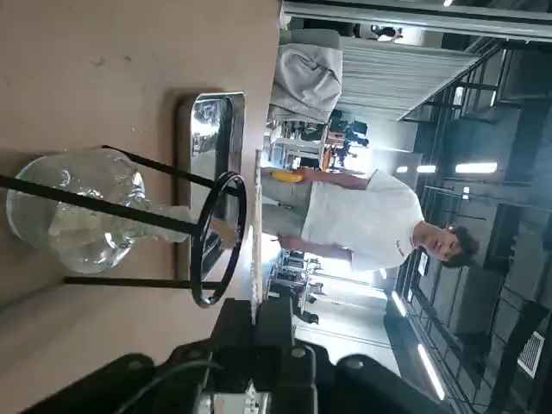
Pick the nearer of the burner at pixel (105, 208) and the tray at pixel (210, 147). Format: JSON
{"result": "burner"}
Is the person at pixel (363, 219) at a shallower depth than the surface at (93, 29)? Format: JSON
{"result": false}
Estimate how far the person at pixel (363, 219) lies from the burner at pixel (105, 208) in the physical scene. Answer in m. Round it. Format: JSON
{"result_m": 1.71}
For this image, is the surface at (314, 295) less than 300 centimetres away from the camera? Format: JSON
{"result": false}
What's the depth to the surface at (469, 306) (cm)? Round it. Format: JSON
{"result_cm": 462}
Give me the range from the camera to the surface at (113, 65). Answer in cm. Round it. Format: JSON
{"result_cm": 26}
